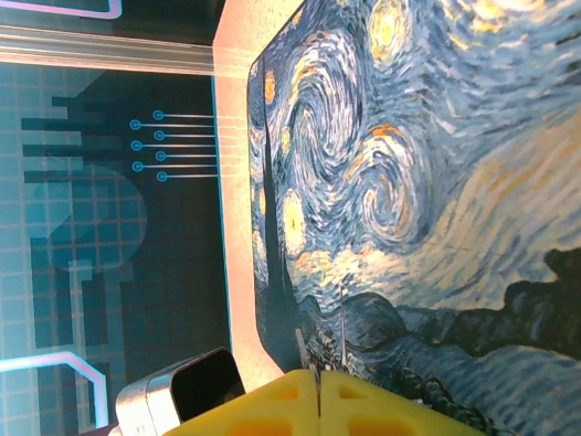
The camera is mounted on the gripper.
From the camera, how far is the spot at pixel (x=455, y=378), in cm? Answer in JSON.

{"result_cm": 7.2}

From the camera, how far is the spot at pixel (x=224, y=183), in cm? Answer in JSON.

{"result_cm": 67.8}

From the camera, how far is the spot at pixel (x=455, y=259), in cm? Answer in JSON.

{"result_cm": 7.1}

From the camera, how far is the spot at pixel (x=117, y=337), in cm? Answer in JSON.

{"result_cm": 72.2}

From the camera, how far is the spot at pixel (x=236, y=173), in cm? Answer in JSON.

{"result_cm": 59.1}

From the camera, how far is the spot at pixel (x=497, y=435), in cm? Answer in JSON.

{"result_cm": 6.4}

